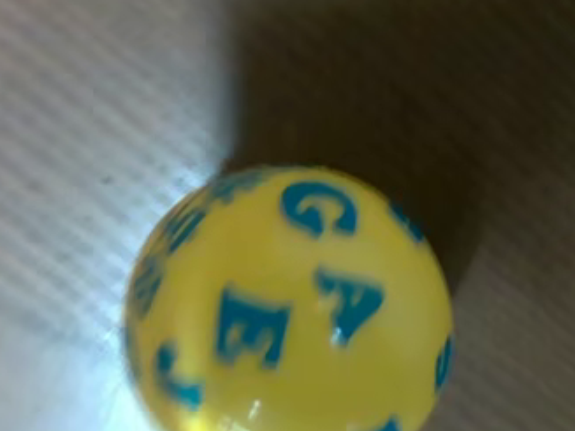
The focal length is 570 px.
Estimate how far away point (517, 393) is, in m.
0.161
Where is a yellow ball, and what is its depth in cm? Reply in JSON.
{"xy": [289, 305], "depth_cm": 8.9}
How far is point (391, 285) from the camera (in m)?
0.094
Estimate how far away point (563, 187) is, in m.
0.140
